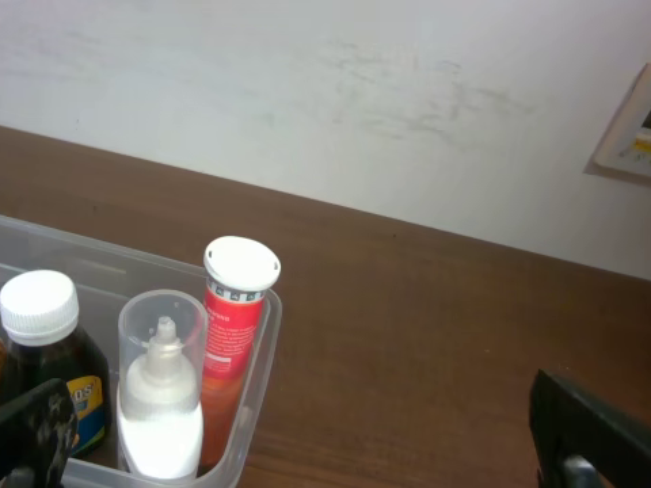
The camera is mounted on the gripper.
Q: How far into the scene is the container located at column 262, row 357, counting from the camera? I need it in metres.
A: 0.205 m.
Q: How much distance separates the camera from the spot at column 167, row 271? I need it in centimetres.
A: 24.5 cm.
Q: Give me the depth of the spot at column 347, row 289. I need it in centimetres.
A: 45.7 cm.
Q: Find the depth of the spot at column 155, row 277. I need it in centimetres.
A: 24.7 cm.
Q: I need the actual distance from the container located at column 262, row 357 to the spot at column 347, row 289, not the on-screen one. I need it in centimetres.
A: 25.8 cm.
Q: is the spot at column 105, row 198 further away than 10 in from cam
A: Yep.
